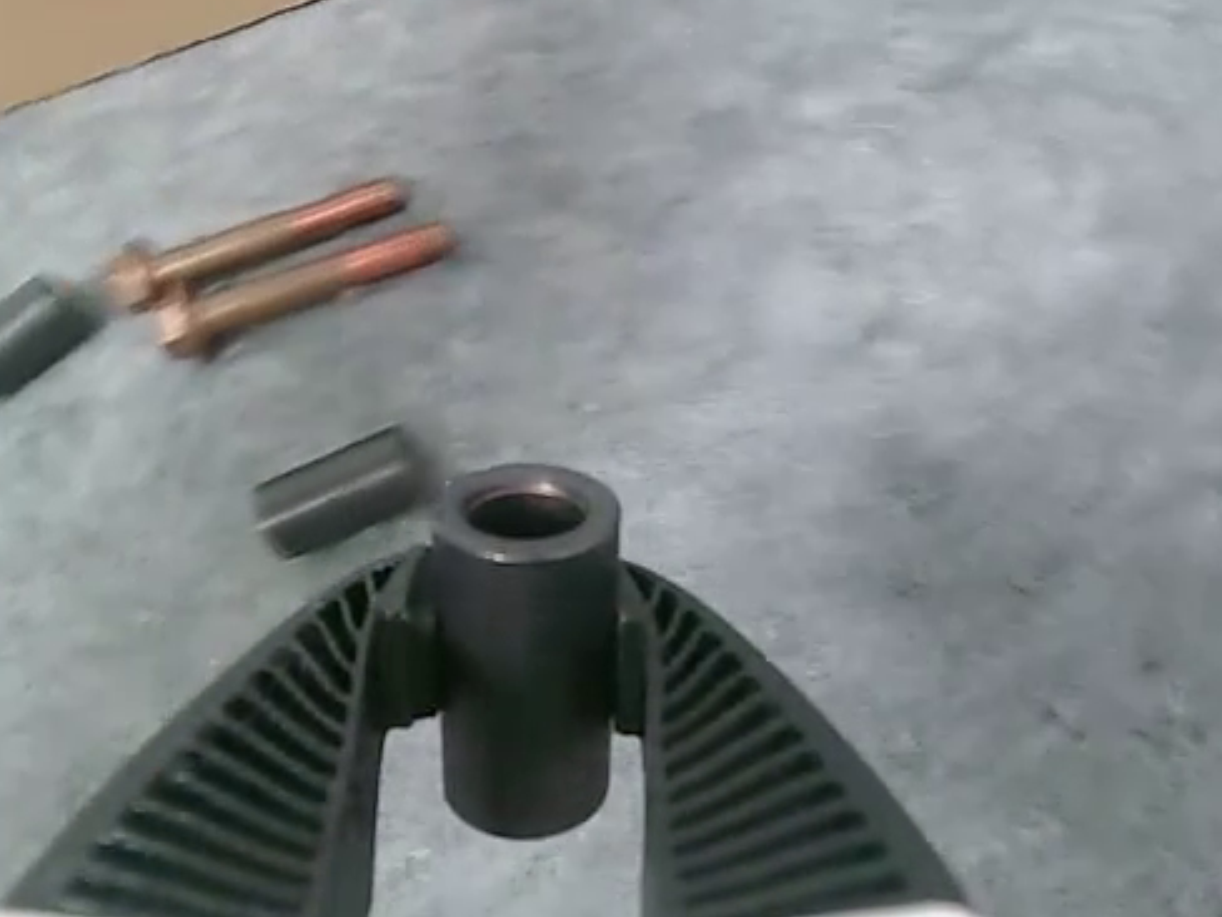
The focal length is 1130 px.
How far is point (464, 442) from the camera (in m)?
0.253
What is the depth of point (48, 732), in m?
0.245
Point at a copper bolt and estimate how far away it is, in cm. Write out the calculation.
Position in the image: (146, 274)
Edges: (106, 288), (386, 181)
Apparent span = √((386 − 106)² + (288 − 181)²) = 300 px
Physical span ≈ 7.3 cm
Distance from the camera = focal length × physical span ÷ apparent span = 1130 × 7.3 ÷ 300 = 27.5 cm
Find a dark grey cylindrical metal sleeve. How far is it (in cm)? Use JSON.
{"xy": [519, 575], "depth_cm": 10.0}
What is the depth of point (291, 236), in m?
0.278
